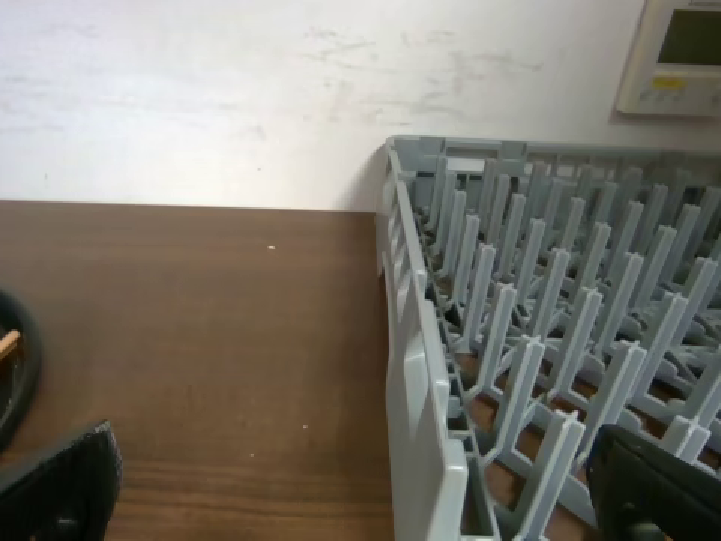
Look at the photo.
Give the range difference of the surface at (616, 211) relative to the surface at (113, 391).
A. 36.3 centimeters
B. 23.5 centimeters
B. 23.5 centimeters
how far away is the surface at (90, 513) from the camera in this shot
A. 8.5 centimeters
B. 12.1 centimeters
A. 8.5 centimeters
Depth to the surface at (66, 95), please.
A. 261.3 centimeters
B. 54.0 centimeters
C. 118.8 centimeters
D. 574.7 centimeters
B. 54.0 centimeters
